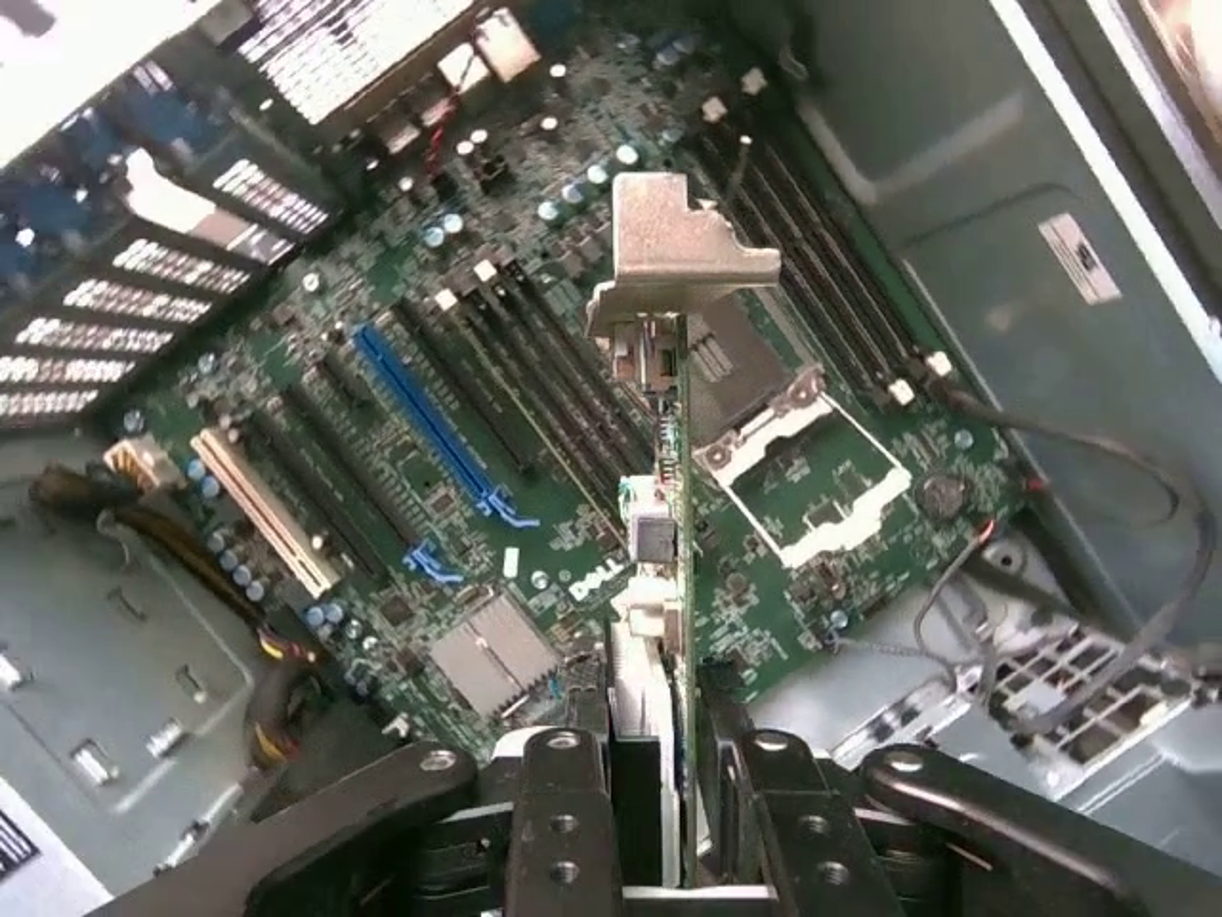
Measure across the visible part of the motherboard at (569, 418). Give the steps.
Real size ≈ 29.4 cm
Edges: (376, 161), (770, 686)
Size in the image = sqrt((770 - 376)^2 + (686 - 161)^2) = 656 px
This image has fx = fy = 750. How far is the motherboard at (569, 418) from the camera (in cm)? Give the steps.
Depth = focal length * real size / size in the image = 750 * 29.4 / 656 = 33.6 cm
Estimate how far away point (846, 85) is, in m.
0.285
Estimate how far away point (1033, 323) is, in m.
0.274
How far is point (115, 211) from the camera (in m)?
0.217
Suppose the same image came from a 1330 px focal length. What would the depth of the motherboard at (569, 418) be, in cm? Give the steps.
Depth = focal length * real size / size in the image = 1330 * 29.4 / 656 = 59.6 cm
